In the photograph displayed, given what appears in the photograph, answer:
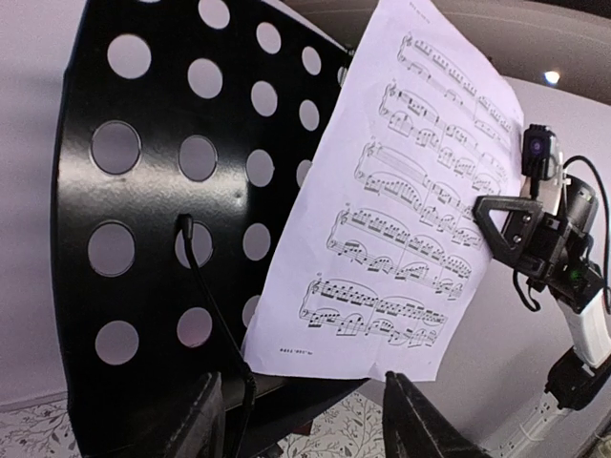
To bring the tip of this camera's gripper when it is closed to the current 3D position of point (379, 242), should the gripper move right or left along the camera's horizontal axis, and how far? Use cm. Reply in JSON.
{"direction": "right", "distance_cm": 4.8}

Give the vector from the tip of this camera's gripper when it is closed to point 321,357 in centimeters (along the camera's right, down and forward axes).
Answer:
(1.2, 3.5, 10.7)

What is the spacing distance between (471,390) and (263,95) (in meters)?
0.856

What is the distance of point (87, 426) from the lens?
10.3 cm

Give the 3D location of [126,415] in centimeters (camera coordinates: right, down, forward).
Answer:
(-8.3, 9.0, 12.0)

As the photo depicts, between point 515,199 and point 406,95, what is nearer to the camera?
point 406,95

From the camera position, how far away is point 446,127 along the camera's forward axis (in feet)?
0.688

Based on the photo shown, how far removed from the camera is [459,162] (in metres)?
0.220

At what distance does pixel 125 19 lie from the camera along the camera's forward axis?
0.108 metres

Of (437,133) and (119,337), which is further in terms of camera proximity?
(437,133)

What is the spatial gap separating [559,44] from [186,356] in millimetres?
2925

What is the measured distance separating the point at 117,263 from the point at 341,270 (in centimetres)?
12.3

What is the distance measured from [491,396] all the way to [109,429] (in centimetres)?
86.4

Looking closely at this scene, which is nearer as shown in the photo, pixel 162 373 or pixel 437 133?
pixel 162 373

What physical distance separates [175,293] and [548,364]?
0.836 metres

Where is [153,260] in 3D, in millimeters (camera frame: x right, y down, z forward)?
(-66, 16, 134)

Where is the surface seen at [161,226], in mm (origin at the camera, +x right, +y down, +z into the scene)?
(-63, 1, 136)

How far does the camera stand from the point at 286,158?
0.650 feet

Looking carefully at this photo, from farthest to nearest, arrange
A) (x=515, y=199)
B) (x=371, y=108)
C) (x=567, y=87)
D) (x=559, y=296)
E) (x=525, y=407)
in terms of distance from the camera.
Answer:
(x=567, y=87), (x=525, y=407), (x=559, y=296), (x=515, y=199), (x=371, y=108)

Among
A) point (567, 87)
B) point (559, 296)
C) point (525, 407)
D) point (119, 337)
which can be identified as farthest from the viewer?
point (567, 87)

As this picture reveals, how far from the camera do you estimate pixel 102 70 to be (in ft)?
0.346

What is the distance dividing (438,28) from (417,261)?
0.174 metres

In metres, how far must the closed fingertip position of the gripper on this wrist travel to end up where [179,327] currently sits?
0.080

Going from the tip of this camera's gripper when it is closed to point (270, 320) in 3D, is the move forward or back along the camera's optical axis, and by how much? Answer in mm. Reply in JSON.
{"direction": "forward", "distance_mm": 86}

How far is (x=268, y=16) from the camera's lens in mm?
171

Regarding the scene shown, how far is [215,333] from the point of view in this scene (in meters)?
0.163

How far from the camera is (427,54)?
0.193 meters
